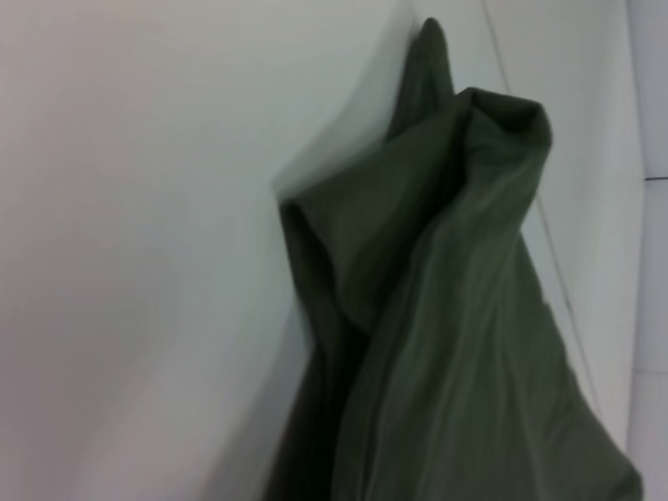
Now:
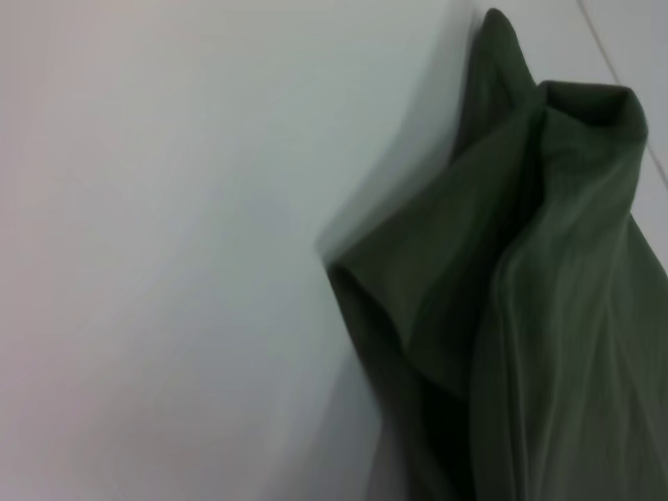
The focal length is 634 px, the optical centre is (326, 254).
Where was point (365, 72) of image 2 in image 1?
[328, 40]
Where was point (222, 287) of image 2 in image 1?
[193, 196]
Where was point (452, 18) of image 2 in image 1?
[398, 17]
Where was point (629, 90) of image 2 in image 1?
[540, 105]
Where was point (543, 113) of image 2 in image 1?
[468, 112]
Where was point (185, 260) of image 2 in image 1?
[165, 160]
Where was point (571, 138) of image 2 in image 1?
[490, 136]
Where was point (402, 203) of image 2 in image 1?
[344, 167]
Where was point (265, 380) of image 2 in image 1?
[218, 294]
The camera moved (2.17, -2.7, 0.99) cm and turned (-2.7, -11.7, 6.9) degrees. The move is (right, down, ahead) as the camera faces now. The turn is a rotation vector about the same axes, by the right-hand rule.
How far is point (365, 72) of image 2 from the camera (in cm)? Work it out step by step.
Match in image 1: (328, 40)
Lens distortion: small
With the camera's turn undone = (328, 40) rotated by (2.7, 11.7, -6.9) degrees = (431, -5)
Shift in y = -5 − 72 = -77 px
Pixels from centre = -5 − 254 = -259 px
Depth = (focal length × move down − pixels from centre × move ahead) / shift = (634 × (-2.7) − (-259) × 0.99) / (-77) = (-1711.8 − (-256.41)) / (-77) = -1455.39 / (-77) = 18.9 cm
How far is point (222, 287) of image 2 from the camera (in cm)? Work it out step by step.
Match in image 1: (193, 196)
Lens distortion: small
With the camera's turn undone = (193, 196) rotated by (2.7, 11.7, -6.9) degrees = (316, 176)
Shift in y = 176 − 287 = -111 px
Pixels from centre = 176 − 254 = -78 px
Depth = (focal length × move down − pixels from centre × move ahead) / shift = (634 × (-2.7) − (-78) × 0.99) / (-111) = (-1711.8 − (-77.22)) / (-111) = -1634.58 / (-111) = 14.7 cm
